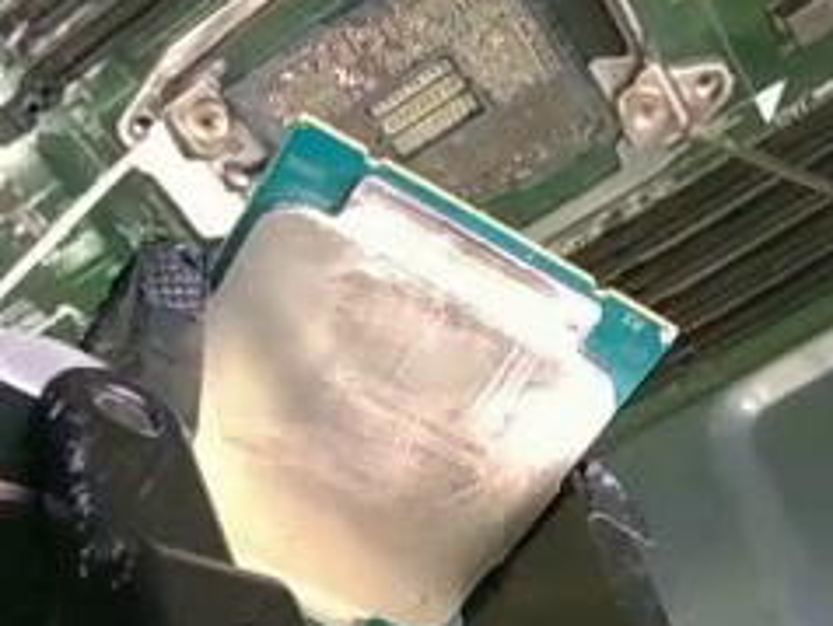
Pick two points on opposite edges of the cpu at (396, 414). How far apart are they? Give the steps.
True size ≈ 4.2 cm
Edge pixels: (207, 301), (543, 502)
Size in pixels = √((543 − 207)² + (502 − 301)²) = 392 px
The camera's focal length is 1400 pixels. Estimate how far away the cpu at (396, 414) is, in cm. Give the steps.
Depth = focal length × true size / size in pixels = 1400 × 4.2 / 392 = 15.0 cm
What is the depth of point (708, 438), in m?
0.299
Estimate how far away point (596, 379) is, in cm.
14.1
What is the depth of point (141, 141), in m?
0.270
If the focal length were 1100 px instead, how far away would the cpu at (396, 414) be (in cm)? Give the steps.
Depth = focal length × true size / size in pixels = 1100 × 4.2 / 392 = 11.8 cm
